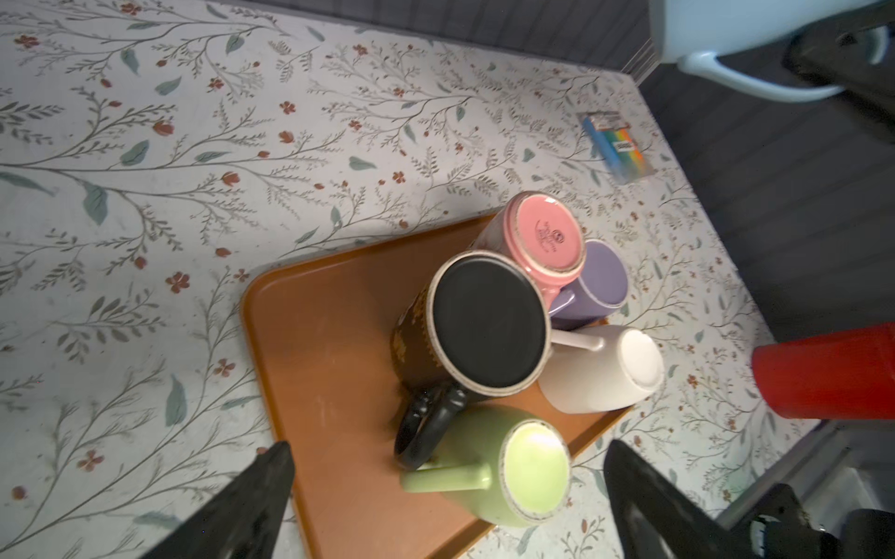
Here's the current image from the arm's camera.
Operator: If two balls were rolled at equal speed straight from the camera, one to the light blue mug located at x=700, y=30 and one to the pink mug located at x=533, y=231, which object would be hit later, the light blue mug located at x=700, y=30 or the pink mug located at x=533, y=231?
Robot: The pink mug.
Operator: Rotate the picture 90 degrees clockwise: which edge, bottom or top, is the light blue mug located at x=700, y=30 now closer to?
Robot: Bottom.
Operator: In photo terms, if a rope tied to the white mug located at x=604, y=369 is pulled leftwards, does the white mug located at x=604, y=369 move away from the centre or toward the centre?
Robot: Toward the centre.
Operator: If the yellow-green mug located at x=499, y=466 were pushed sideways until it fit snugly against the light blue mug located at x=700, y=30, which way would it travel in the photo, left or right?
Robot: Right.
